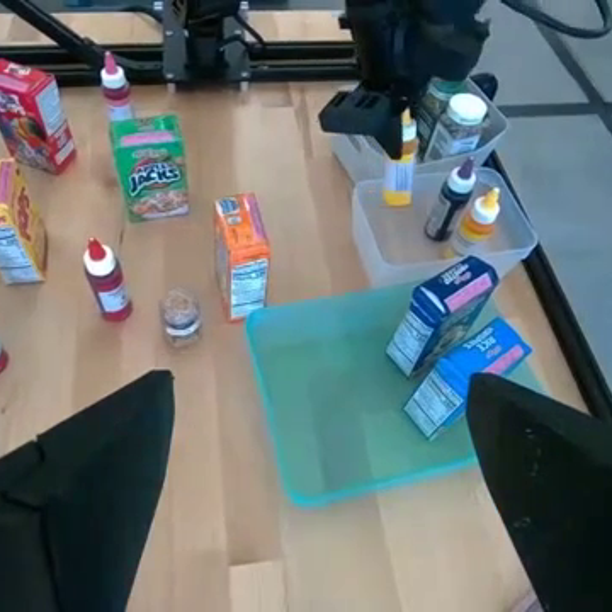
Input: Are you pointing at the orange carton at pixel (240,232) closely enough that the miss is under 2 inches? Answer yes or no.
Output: no
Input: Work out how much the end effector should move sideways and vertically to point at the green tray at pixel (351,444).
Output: right: 2.5 inches / down: 10.3 inches
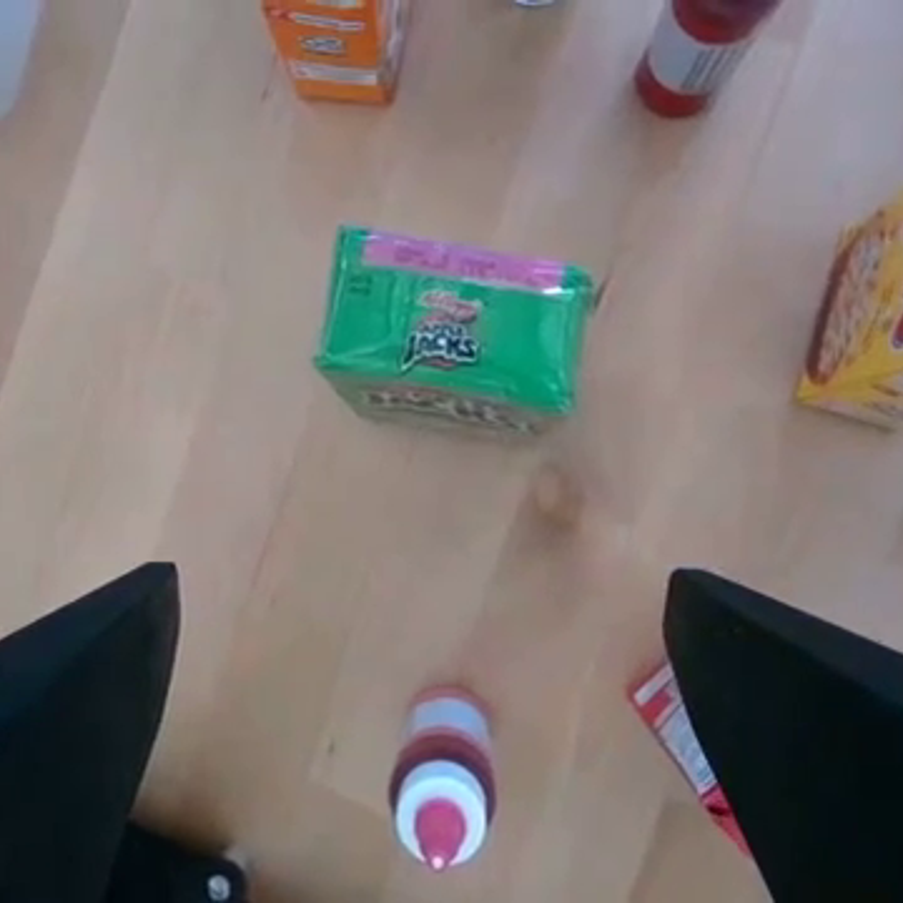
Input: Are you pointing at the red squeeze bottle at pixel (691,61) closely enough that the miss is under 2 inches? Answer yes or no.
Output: no
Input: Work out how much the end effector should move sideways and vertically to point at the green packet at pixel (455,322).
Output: right: 0.7 inches / up: 0.6 inches
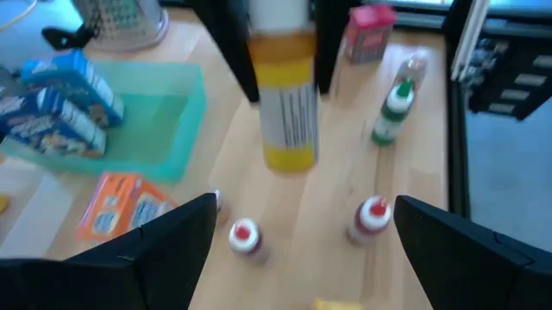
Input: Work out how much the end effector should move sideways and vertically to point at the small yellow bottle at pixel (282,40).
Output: left: 0.3 inches / up: 2.4 inches
